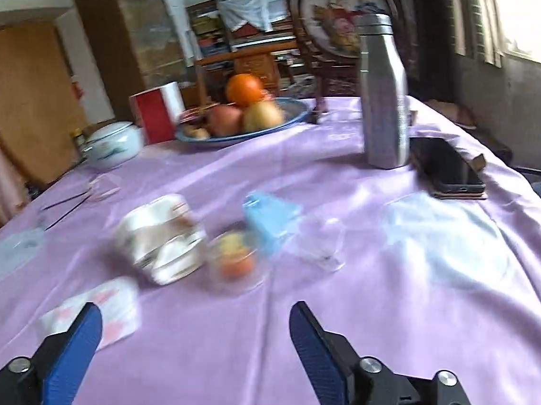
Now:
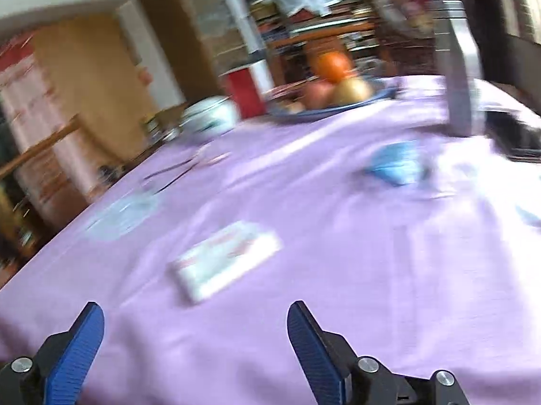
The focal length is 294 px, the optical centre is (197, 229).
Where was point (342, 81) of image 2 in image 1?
[252, 105]
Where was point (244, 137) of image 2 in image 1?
[142, 167]
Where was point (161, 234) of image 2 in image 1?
[36, 281]
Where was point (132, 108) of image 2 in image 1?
[62, 122]
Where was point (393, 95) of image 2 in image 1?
[313, 118]
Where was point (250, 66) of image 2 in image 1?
[163, 88]
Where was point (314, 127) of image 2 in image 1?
[214, 157]
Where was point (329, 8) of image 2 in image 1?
[272, 25]
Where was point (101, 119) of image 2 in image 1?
[30, 133]
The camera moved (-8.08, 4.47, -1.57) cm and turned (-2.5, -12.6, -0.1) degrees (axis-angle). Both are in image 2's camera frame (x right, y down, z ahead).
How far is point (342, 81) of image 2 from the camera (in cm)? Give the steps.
In image 1: (252, 105)
Lens distortion: too large to triangulate
Estimated depth ≈ 50.8 cm
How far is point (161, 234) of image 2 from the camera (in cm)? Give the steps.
In image 1: (36, 281)
Lens distortion: too large to triangulate
Estimated depth ≈ 38.9 cm
